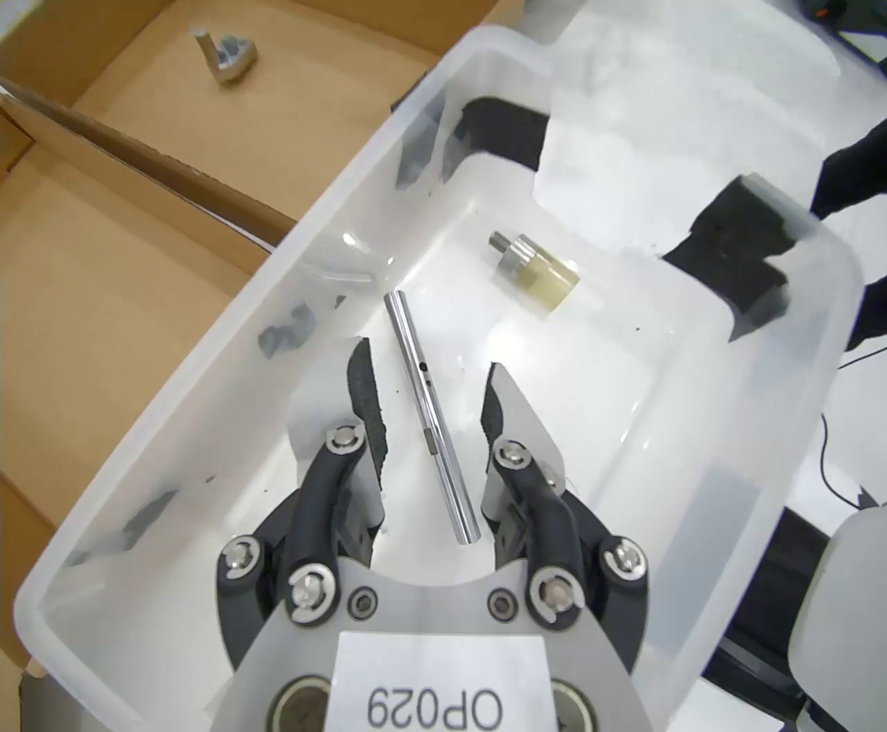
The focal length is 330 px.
Lengthwise, the short cylinder comes in at around 0.060 metres.
The short cylinder sits 0.202 metres from the camera.
The straight-line distance between the polished steel rod located at (429, 416) and the bin located at (500, 41) is 0.187 metres.
